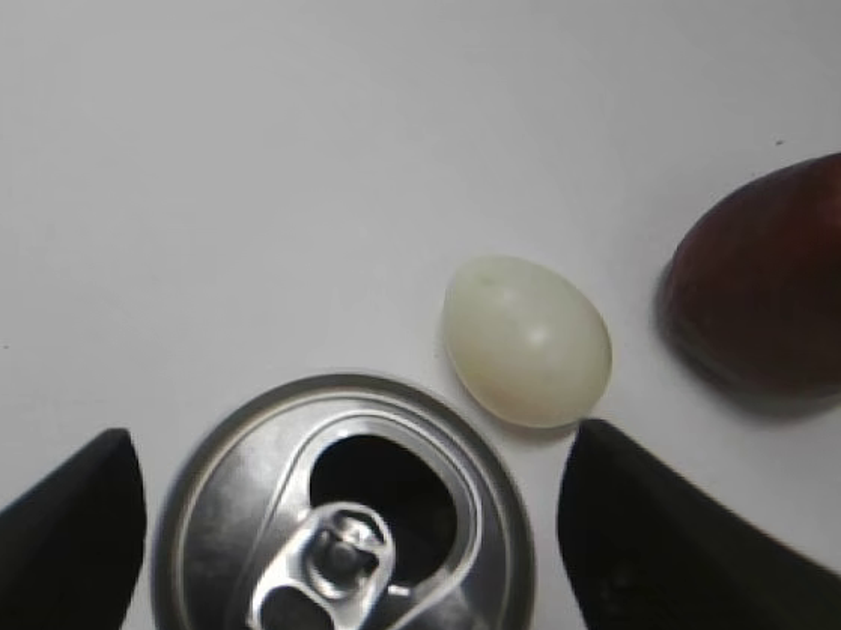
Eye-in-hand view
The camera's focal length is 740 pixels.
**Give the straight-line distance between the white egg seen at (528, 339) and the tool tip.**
approx 105 millimeters

